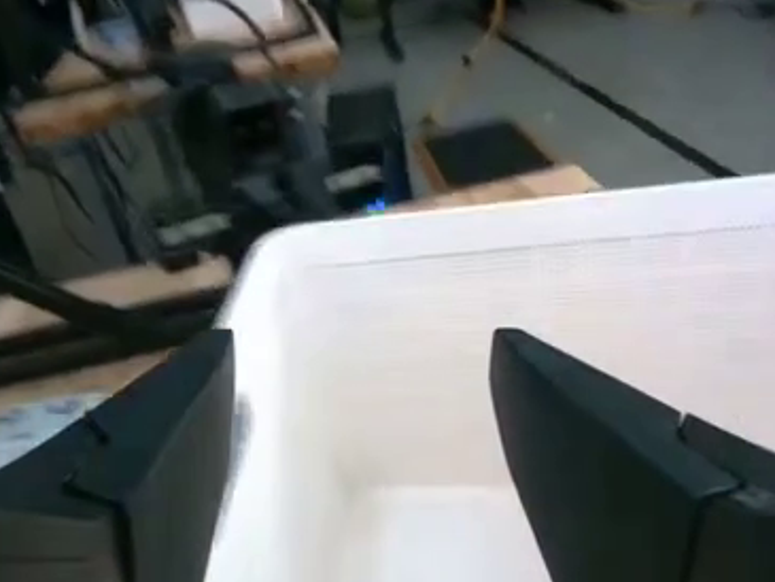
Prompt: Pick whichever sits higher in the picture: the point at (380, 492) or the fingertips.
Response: the fingertips

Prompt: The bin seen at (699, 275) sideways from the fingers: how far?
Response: right 8.0 inches

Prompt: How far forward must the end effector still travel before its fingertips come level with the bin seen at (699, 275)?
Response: about 10.0 inches

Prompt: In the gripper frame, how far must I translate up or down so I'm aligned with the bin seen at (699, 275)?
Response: down 3.5 inches

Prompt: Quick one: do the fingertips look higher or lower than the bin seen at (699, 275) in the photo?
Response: lower

